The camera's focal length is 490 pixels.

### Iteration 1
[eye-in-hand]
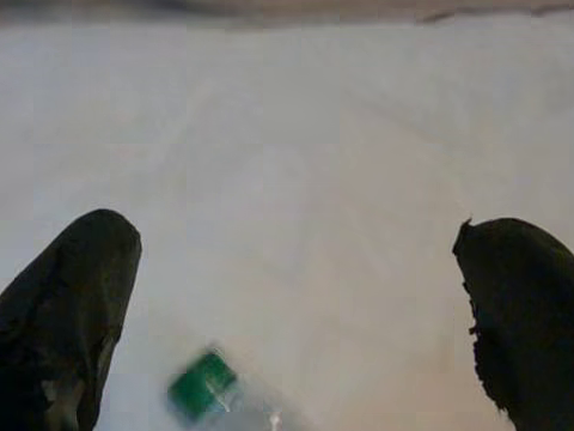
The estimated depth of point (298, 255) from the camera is 32.5 centimeters.

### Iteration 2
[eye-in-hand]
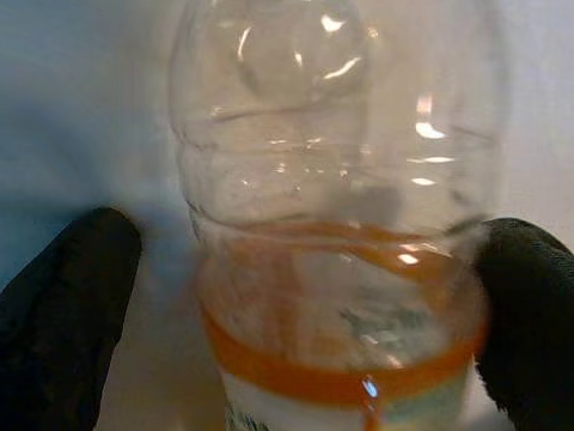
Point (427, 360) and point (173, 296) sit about 5.3 centimeters from each other.
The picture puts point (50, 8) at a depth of 7.5 centimeters.
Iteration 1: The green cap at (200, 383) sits 23.8 centimeters from the camera.
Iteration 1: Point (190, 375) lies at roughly 23.6 centimeters from the camera.
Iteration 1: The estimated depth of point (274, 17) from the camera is 46.5 centimeters.
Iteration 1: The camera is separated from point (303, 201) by 35.2 centimeters.
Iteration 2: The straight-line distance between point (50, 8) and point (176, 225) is 4.6 centimeters.
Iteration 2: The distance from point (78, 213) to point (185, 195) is 2.1 centimeters.
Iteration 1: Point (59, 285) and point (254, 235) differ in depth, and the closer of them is point (59, 285).
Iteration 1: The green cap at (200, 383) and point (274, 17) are 35.7 centimeters apart.
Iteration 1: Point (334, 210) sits 35.8 centimeters from the camera.
